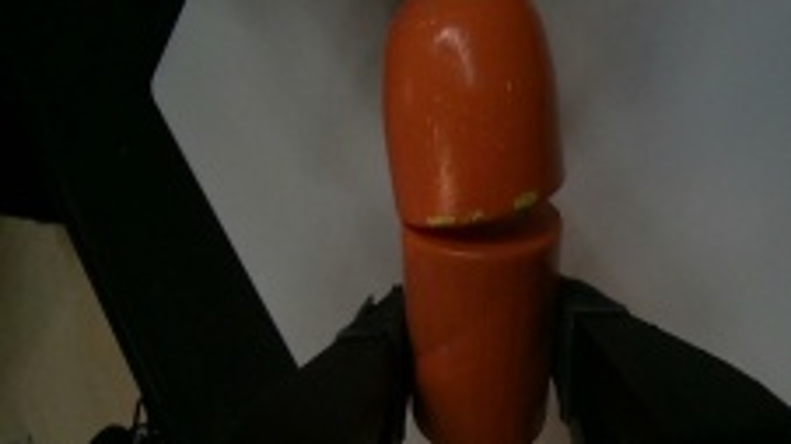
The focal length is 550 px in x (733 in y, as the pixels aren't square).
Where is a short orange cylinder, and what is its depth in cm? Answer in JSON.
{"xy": [481, 302], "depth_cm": 10.0}
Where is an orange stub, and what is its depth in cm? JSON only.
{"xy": [470, 103], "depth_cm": 9.2}
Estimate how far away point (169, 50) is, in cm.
29.3
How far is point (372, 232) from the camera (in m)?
0.239
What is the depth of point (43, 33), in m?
0.345
